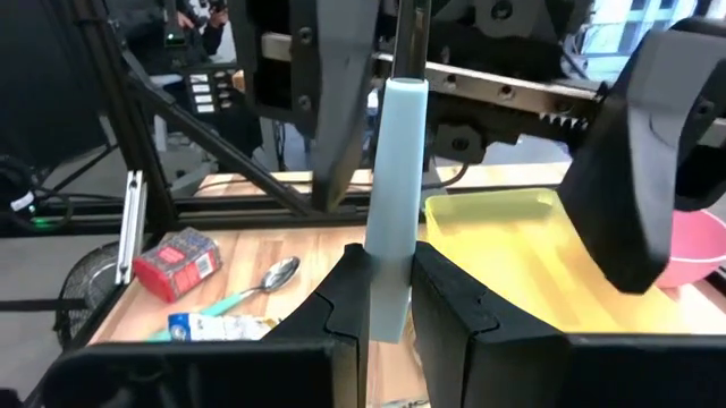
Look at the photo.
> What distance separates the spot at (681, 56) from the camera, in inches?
The camera is 3.9 in from the spot at (681, 56).
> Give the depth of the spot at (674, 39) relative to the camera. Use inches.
Depth: 3.9 in.
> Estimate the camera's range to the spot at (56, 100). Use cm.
264.5 cm or so.
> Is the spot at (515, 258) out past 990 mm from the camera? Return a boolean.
false
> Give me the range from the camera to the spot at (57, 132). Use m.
About 2.684 m from the camera.
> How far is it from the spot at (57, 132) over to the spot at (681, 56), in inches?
Just about 137.8 in.
